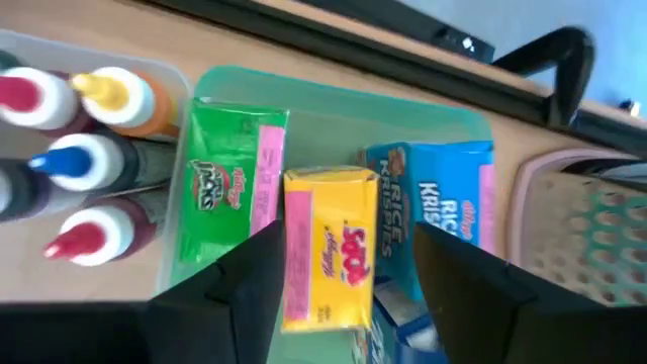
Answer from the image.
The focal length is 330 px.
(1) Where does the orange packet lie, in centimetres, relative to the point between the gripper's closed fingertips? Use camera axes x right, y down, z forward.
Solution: (-0.7, -1.3, 3.0)
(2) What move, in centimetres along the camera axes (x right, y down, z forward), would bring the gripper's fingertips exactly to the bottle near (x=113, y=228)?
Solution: (-11.1, 0.4, 4.7)
